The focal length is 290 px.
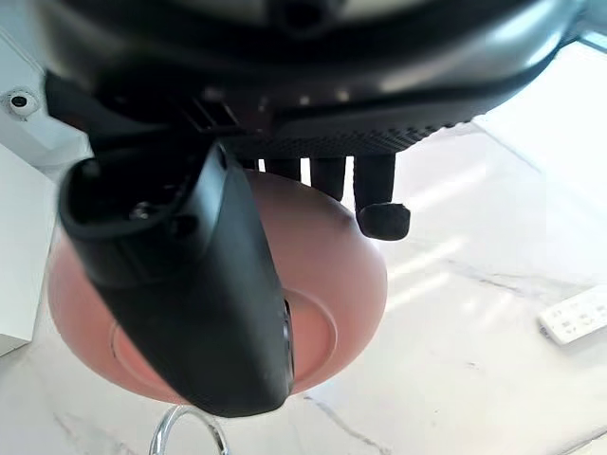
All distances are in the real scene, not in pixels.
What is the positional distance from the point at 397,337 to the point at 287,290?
0.635m

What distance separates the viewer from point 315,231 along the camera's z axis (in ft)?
0.330

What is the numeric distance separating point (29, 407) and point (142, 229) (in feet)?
3.788

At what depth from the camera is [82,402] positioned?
0.744 metres

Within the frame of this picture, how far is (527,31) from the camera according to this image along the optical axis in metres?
0.048

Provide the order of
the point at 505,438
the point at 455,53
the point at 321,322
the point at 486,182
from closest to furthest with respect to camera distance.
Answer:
the point at 455,53 → the point at 321,322 → the point at 505,438 → the point at 486,182

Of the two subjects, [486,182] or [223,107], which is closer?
[223,107]

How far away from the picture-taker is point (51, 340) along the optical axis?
87.4cm

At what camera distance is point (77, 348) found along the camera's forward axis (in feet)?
0.360

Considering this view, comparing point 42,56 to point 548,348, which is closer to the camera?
point 42,56

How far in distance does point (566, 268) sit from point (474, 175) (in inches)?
12.97

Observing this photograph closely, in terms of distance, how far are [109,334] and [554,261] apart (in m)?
0.841

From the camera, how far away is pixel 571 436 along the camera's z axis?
48.5cm

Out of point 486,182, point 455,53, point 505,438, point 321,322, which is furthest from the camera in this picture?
point 486,182

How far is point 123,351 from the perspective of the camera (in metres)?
0.104

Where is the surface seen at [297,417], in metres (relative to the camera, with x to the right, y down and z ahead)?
(-0.023, 0.401, 0.616)

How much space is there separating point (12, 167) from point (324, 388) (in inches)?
53.46

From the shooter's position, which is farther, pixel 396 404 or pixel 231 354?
pixel 396 404

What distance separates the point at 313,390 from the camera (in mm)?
636

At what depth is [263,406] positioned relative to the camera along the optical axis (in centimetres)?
8.2

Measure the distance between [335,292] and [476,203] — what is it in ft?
2.694

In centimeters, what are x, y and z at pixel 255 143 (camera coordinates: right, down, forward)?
(-1.3, -2.2, 7.0)

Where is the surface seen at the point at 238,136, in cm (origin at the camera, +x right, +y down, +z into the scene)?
(-1.5, -2.0, 6.0)
